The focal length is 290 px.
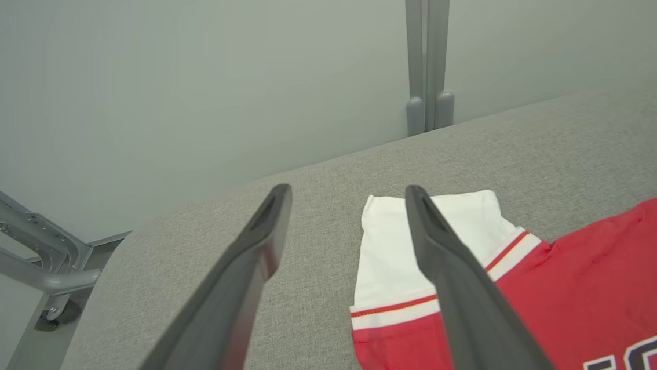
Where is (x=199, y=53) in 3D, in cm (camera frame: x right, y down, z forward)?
(-23.2, -23.8, 50.9)

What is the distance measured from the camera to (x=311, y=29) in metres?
0.50

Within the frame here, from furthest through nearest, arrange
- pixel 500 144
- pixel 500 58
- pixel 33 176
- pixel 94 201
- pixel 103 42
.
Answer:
1. pixel 94 201
2. pixel 33 176
3. pixel 500 58
4. pixel 103 42
5. pixel 500 144

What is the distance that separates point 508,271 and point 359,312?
0.12 metres

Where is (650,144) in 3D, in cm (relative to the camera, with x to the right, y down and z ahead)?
(33.1, -4.1, 26.3)

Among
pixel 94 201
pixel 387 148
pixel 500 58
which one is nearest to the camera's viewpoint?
pixel 387 148

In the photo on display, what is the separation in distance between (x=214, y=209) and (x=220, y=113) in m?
0.30

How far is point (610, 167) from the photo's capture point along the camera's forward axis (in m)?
0.26

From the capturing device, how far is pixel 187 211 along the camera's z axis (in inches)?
15.21

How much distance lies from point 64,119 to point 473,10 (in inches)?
32.45

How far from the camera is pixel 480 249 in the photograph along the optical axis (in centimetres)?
23.0

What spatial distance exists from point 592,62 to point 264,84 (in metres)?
0.75

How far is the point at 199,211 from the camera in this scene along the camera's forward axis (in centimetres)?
37.6

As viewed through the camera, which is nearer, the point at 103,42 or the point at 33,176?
the point at 103,42

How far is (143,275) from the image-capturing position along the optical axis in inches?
12.76

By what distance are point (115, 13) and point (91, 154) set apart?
1.070 feet

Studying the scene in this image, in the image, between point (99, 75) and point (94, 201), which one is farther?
point (94, 201)

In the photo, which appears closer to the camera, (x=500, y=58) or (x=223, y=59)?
(x=223, y=59)

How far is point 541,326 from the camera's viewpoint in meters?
0.18

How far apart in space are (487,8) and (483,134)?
33.4 cm

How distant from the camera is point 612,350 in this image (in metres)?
0.17

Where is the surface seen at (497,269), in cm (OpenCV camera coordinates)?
(13.3, 6.6, 21.6)

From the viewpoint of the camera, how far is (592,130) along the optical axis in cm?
29.8
